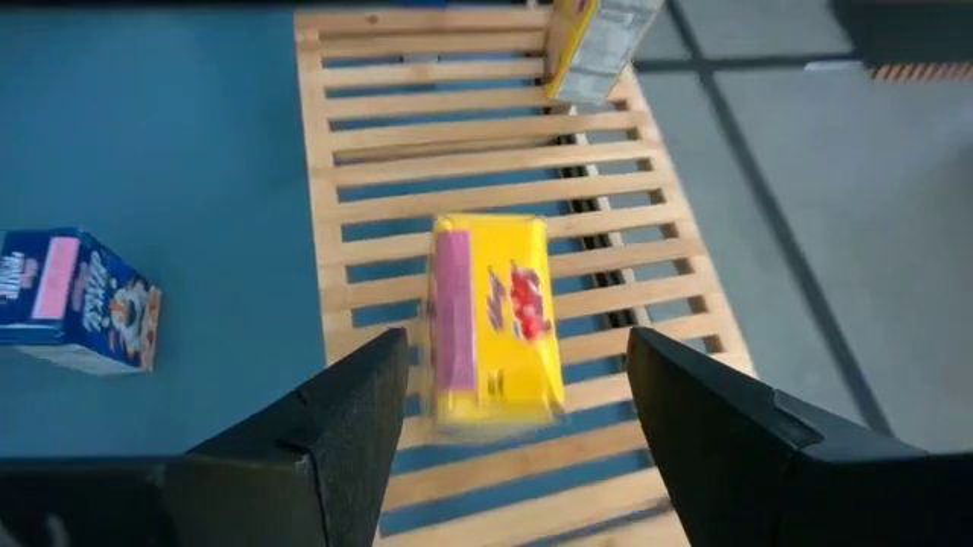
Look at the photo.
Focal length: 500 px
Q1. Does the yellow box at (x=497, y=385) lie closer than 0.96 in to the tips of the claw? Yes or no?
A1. no

